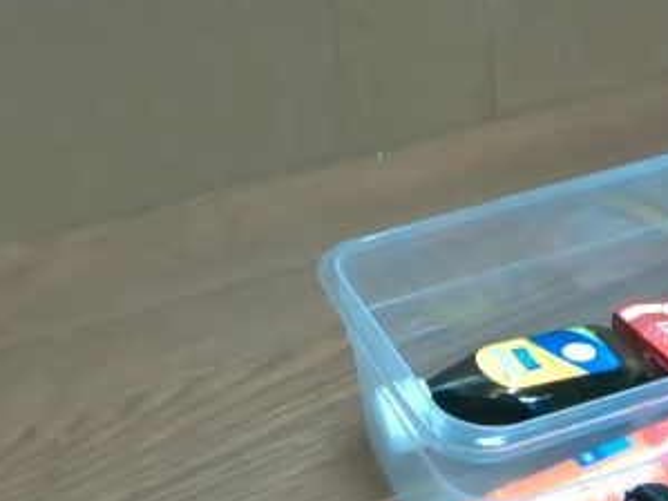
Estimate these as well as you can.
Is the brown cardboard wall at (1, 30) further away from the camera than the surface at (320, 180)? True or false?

false

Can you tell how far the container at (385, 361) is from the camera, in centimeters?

It's 24.2 cm away.

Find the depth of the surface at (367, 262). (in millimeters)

The depth is 306 mm.

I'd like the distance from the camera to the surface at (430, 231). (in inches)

I'd say 12.3 in.

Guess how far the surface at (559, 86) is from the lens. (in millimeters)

About 697 mm from the camera.

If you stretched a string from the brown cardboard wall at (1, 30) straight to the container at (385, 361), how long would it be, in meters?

Around 0.425 m.

